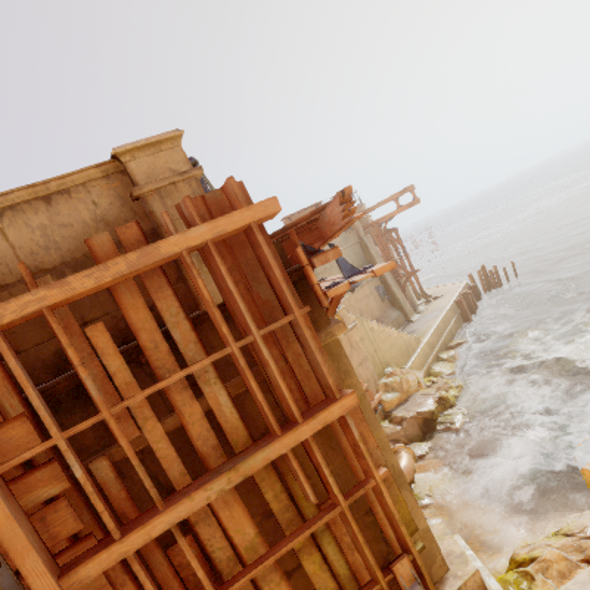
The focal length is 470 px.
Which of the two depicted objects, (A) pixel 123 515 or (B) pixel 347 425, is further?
(B) pixel 347 425

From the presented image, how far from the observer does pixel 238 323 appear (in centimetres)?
423

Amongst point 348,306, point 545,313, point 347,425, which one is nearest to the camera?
point 347,425

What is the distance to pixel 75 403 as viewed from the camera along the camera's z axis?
12.4 ft

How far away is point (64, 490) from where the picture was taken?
355 centimetres

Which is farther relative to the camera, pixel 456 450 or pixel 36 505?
pixel 456 450

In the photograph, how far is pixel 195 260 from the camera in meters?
4.28

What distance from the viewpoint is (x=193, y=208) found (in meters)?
4.00

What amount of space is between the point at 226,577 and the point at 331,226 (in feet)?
11.2

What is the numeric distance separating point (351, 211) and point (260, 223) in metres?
0.85

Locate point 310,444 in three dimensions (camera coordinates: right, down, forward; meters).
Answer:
(0.14, 1.33, 4.05)

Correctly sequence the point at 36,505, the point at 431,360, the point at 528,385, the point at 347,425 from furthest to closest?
1. the point at 431,360
2. the point at 528,385
3. the point at 347,425
4. the point at 36,505

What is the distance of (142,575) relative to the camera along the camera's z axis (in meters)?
3.41

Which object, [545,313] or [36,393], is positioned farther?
[545,313]

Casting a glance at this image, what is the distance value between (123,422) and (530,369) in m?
16.0

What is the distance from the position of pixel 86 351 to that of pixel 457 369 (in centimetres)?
1818

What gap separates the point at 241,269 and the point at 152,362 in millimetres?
1111

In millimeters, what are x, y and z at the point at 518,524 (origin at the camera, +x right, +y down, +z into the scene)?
(4495, 4606, 8741)

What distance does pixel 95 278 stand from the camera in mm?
3608

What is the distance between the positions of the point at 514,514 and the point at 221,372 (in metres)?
8.25

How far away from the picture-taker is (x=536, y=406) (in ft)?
45.8

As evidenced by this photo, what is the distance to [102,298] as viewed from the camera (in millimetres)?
4056

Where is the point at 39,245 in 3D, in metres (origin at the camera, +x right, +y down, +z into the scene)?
(-2.01, -0.37, 3.96)
